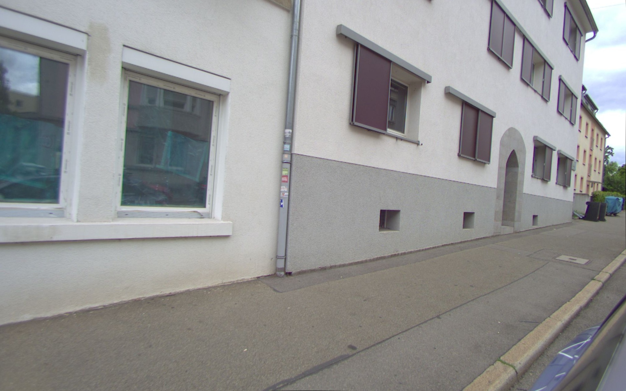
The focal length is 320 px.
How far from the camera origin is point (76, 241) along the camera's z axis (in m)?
3.09

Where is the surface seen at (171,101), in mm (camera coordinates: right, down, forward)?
(-1602, -1007, 3758)

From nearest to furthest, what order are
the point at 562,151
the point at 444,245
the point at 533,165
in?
the point at 444,245 → the point at 533,165 → the point at 562,151

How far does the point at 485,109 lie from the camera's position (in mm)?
8261

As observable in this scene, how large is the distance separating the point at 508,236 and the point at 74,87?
10426 mm

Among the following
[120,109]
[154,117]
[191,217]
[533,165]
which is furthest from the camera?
[533,165]

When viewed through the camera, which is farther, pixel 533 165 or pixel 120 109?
pixel 533 165

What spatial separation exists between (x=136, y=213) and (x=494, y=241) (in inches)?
327

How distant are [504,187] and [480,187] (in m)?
1.65

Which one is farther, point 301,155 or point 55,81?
point 301,155

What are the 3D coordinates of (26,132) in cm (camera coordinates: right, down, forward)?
(-259, -53, 297)

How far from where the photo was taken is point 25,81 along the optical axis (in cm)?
293

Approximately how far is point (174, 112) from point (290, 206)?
73.5 inches

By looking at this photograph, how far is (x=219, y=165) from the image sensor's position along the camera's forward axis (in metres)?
4.15

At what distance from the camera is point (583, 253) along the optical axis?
7678 millimetres

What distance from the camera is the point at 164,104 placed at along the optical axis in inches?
146

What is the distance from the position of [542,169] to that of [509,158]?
429cm

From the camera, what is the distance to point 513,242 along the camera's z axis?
8.32 m

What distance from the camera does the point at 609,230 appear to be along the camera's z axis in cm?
1264

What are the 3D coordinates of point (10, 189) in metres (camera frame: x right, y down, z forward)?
(-2.68, -0.02, 2.91)

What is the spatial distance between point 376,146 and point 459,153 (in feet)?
10.2

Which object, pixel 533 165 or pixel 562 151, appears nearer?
pixel 533 165

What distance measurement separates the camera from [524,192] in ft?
35.3
